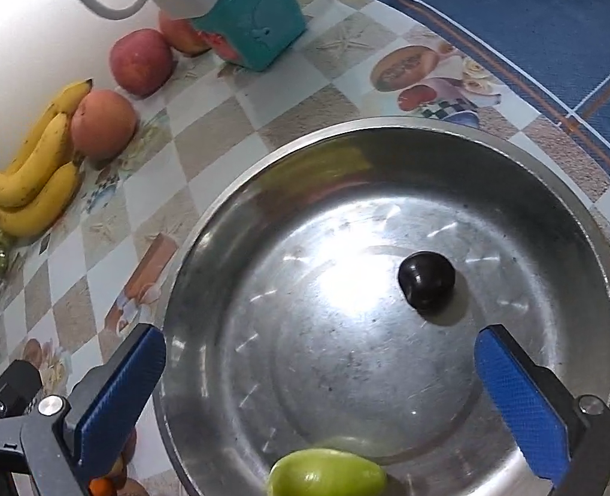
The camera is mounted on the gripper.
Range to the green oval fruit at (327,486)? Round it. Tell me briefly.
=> Estimated at 13 centimetres.
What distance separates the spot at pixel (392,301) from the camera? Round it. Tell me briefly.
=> Its depth is about 18 centimetres.
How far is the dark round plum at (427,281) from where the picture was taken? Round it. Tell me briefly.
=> About 16 centimetres from the camera.
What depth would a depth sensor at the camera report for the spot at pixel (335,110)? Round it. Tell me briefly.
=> Roughly 24 centimetres.
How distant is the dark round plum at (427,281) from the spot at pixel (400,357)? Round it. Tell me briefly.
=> It comes to 4 centimetres.
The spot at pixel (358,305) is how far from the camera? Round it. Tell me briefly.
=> Somewhere near 19 centimetres.
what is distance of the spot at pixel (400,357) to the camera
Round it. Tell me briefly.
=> Close to 17 centimetres.
